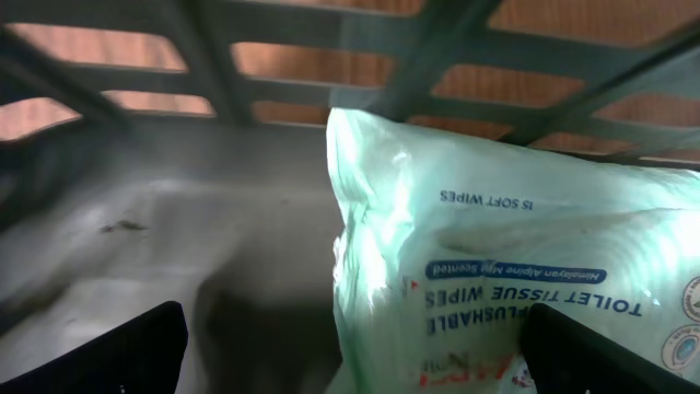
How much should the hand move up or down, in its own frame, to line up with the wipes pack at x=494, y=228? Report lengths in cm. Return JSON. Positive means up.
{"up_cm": 2.8}
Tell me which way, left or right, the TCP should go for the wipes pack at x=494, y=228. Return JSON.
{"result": "right"}
